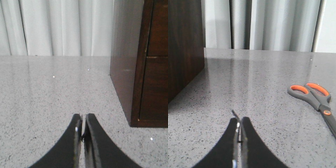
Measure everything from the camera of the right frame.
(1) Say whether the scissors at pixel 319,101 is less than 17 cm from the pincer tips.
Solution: No.
